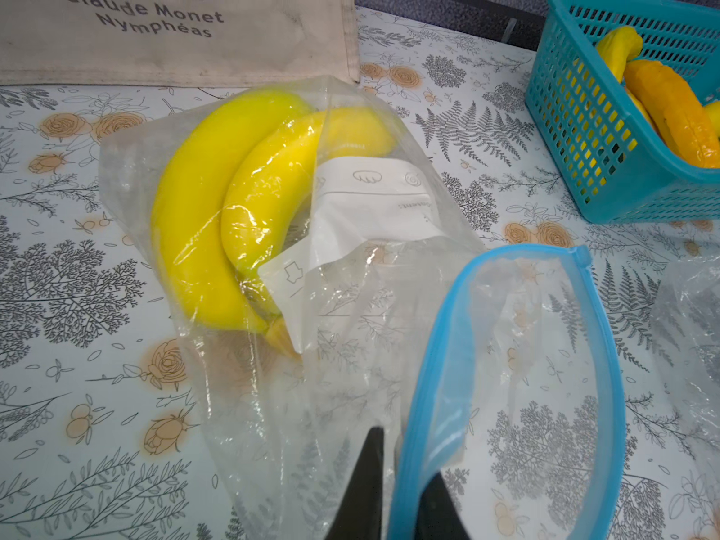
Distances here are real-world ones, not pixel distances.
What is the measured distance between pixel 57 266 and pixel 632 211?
1.516ft

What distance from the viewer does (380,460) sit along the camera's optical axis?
7.8 cm

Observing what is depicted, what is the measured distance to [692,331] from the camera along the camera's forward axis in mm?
255

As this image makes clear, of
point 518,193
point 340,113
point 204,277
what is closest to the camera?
point 204,277

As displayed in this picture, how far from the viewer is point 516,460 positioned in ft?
0.648

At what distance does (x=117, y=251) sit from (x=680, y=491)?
435mm

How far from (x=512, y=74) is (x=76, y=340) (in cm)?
52.3

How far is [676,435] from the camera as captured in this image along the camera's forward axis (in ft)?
0.700

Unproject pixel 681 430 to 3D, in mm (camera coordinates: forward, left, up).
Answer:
(215, -255, -119)

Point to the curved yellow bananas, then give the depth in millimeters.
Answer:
(197, 210), 165 millimeters

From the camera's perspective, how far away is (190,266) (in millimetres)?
159

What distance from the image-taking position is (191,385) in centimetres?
20.1

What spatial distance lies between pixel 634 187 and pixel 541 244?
0.278 ft

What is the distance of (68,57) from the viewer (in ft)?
0.912

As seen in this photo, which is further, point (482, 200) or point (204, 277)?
point (482, 200)

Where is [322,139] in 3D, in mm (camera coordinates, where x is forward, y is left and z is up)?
(176, 20, 70)

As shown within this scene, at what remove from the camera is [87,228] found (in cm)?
23.9

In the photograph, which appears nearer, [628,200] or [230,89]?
[628,200]
